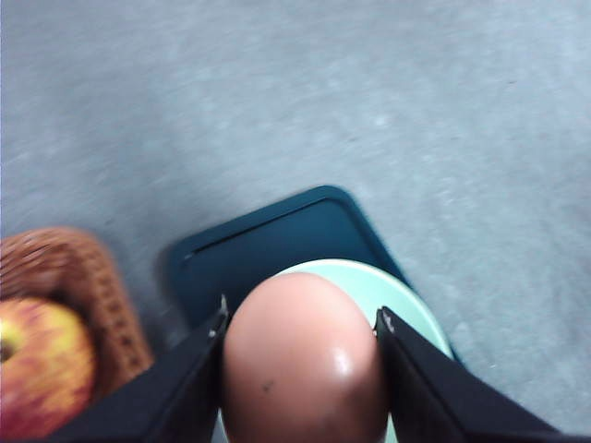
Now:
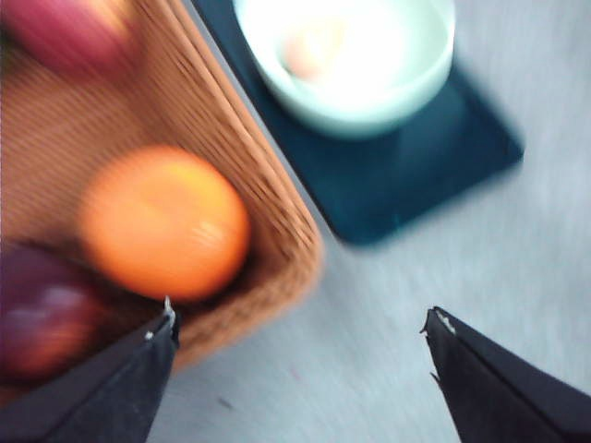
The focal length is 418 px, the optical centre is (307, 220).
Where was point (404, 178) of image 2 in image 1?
out of view
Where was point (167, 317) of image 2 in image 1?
on the gripper
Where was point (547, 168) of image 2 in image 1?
out of view
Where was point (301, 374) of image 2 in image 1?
out of view
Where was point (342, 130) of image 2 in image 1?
out of view
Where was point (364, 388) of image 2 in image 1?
out of view
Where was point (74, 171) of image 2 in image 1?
out of view
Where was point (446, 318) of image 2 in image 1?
on the gripper
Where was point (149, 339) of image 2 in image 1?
on the gripper
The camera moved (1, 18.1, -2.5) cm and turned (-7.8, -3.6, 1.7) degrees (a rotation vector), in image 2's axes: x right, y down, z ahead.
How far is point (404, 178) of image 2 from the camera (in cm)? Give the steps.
Match in image 1: out of view, so can't triangulate
Depth by eye ≈ 30.1 cm
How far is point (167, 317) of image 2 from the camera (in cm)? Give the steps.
Match in image 1: it moves with the camera, so can't triangulate
Depth by eye ≈ 12.0 cm
